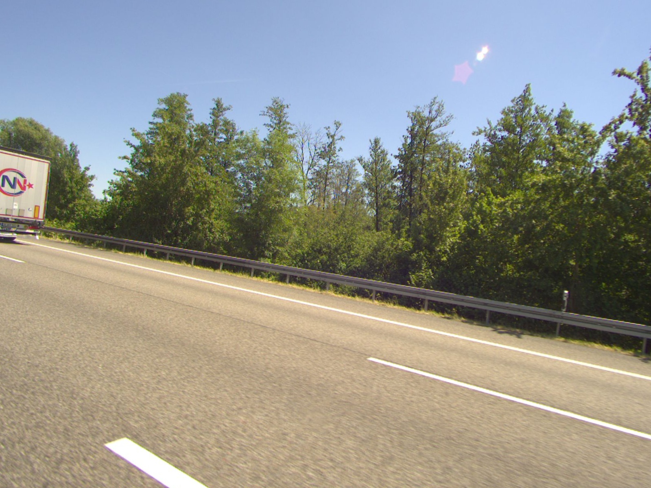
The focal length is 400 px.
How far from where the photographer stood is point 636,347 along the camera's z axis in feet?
39.2

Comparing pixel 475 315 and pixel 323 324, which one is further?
pixel 475 315

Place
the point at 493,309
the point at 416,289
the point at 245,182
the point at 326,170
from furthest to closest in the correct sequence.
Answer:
1. the point at 326,170
2. the point at 245,182
3. the point at 416,289
4. the point at 493,309

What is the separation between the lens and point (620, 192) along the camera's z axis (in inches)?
492

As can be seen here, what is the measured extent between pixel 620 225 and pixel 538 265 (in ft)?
13.4

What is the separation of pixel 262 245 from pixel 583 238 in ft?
50.6

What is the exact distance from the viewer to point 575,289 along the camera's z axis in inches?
503

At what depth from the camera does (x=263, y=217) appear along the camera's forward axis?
2175 centimetres

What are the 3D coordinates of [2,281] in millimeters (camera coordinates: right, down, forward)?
(-6836, 780, 8897)

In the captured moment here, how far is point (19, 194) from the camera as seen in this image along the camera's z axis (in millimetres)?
18111

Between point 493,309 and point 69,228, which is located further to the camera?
point 69,228

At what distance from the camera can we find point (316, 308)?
1070 centimetres

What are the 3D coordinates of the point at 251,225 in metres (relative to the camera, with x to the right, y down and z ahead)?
(-4.04, -0.95, 22.36)

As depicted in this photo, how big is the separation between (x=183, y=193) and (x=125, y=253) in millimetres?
4680

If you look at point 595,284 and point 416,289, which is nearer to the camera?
point 595,284

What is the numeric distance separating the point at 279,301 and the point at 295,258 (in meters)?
9.49

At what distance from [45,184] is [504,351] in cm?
2012

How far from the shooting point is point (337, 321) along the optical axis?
908 centimetres

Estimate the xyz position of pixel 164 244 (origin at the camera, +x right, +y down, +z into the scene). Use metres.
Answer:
(-9.48, 0.05, 24.33)

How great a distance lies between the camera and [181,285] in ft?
39.4

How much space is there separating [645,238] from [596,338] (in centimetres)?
407

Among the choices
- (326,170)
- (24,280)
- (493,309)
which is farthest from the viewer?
(326,170)

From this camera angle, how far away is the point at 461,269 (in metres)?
16.9
